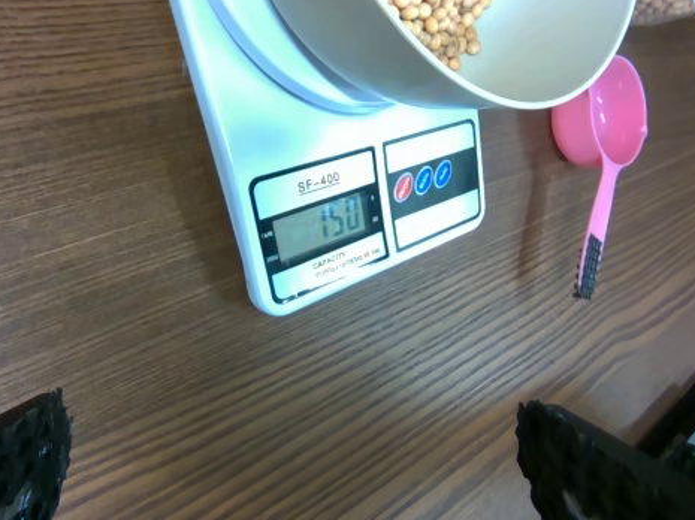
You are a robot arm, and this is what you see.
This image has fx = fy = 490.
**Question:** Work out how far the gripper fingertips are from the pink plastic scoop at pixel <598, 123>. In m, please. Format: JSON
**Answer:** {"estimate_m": 0.331}

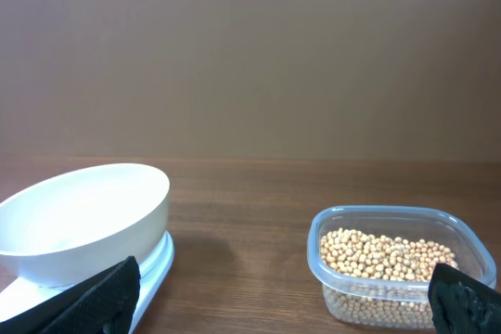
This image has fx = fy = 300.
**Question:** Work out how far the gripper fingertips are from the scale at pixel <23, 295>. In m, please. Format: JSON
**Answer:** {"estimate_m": 0.347}

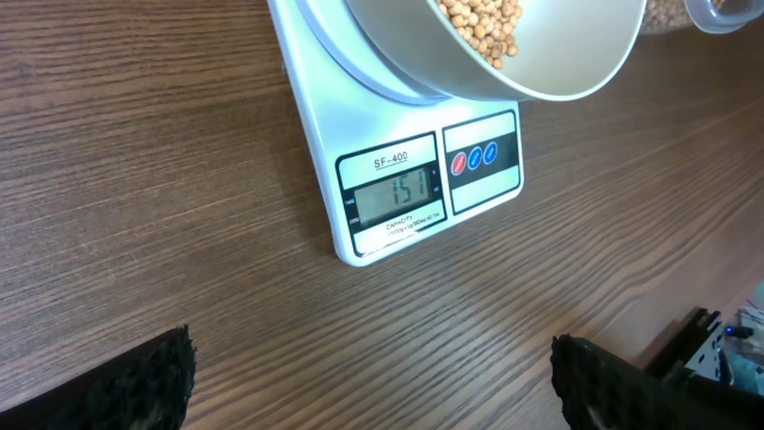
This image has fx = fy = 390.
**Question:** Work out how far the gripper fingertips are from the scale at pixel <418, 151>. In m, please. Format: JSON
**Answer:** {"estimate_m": 0.144}

